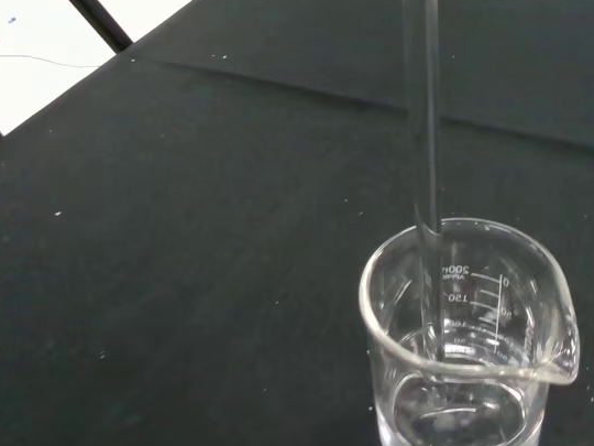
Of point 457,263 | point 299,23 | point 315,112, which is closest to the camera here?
point 457,263

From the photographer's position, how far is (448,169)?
16.22 inches

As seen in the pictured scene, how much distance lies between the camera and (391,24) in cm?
55.2

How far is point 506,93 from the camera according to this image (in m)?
0.460

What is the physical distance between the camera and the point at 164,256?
0.393 m

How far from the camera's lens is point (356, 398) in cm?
30.7

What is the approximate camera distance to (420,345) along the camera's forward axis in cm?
28.0

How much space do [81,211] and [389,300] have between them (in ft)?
0.838

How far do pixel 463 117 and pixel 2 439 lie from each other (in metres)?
0.327

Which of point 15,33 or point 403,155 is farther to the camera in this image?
point 15,33

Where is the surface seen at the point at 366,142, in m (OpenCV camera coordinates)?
(0.046, -0.053, 0.442)

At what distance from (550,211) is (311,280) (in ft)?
0.457

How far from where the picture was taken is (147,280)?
38.0cm

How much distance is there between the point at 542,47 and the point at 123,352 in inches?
14.36

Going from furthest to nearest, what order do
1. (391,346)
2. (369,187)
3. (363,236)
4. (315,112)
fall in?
(315,112), (369,187), (363,236), (391,346)

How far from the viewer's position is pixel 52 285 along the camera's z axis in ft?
1.272

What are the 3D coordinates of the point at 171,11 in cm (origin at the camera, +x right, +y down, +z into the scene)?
(-41.6, -70.1, 225.3)

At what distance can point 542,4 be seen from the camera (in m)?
0.541

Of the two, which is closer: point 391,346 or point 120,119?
point 391,346

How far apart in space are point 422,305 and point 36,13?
2.424 metres

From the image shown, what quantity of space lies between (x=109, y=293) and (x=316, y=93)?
21.4 cm

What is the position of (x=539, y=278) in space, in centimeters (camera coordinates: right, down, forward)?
(8.3, 1.9, 22.8)

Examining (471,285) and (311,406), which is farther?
(311,406)
